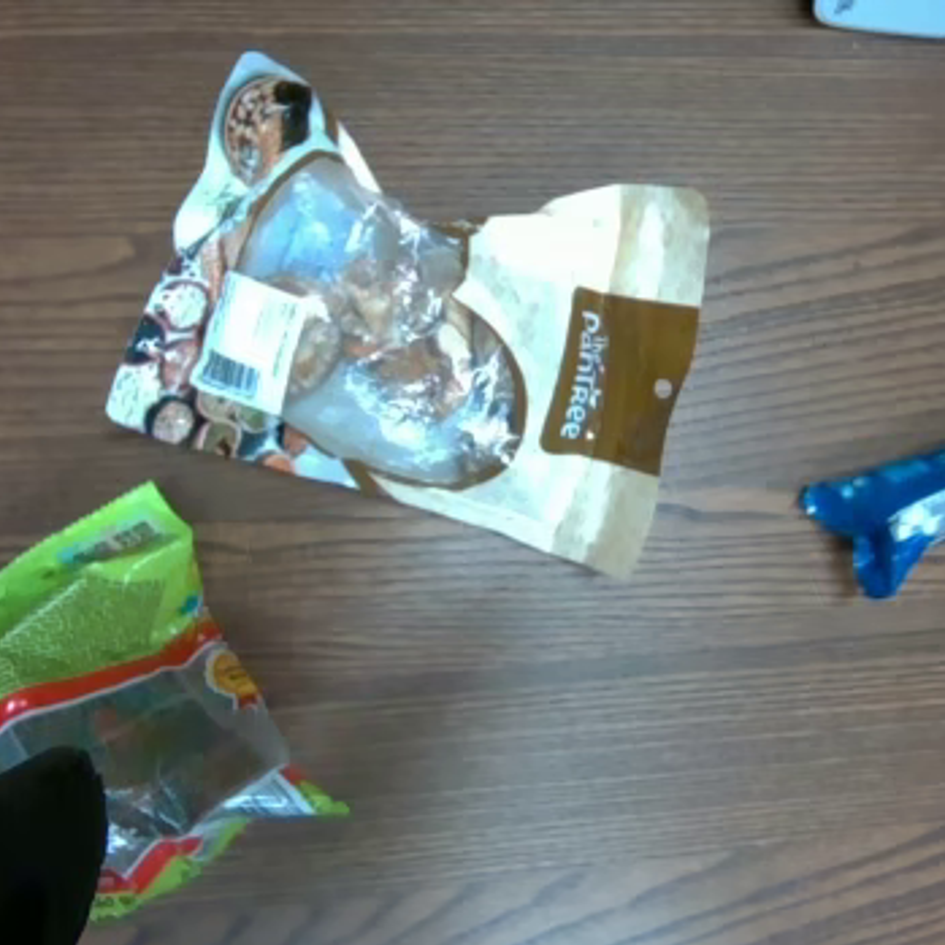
Measured across, the white barcode label at [245, 353] comes to 3.2 cm.
